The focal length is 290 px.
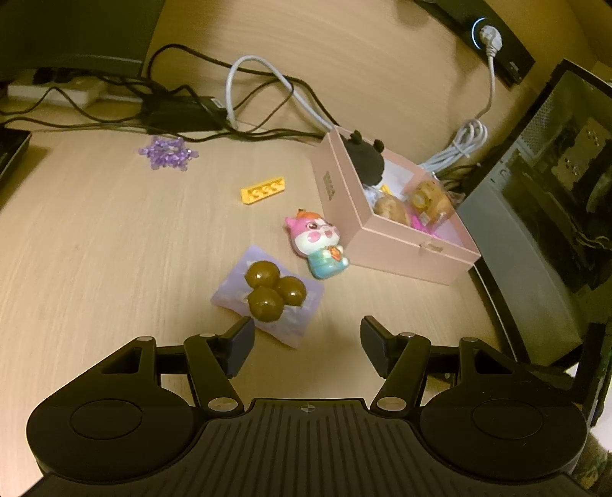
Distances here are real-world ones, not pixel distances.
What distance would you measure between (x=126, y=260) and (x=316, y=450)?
8.03 inches

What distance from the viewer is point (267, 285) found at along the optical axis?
0.23 m

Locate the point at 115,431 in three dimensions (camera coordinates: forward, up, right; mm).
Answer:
(43, -39, -41)

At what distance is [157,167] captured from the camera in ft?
0.88

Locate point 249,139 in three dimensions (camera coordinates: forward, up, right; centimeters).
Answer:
(38.2, 15.5, -7.8)

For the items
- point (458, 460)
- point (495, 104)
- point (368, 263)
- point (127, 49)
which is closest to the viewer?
point (458, 460)

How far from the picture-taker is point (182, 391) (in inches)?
5.97

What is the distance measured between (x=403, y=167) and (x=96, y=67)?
453 millimetres

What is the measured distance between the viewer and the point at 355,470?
0.132 ft

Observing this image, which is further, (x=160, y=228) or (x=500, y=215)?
(x=500, y=215)

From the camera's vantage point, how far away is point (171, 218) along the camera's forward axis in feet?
0.78

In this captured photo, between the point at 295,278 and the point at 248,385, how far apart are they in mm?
98

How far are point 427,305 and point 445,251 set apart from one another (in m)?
0.07

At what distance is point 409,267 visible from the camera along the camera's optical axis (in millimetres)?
326

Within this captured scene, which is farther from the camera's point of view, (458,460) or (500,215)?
(500,215)

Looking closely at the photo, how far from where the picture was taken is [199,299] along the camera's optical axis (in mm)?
203

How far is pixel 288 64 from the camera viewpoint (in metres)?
0.35

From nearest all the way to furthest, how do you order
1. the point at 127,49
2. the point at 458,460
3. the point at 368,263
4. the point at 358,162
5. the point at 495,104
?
the point at 458,460 < the point at 127,49 < the point at 368,263 < the point at 358,162 < the point at 495,104

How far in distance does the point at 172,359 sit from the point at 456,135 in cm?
53.5

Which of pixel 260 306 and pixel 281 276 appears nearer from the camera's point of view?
pixel 260 306

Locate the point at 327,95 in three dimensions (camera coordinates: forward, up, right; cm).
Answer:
(39.4, 23.4, 3.5)

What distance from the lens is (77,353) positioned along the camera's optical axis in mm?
133

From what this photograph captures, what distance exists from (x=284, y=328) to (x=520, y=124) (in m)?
0.48
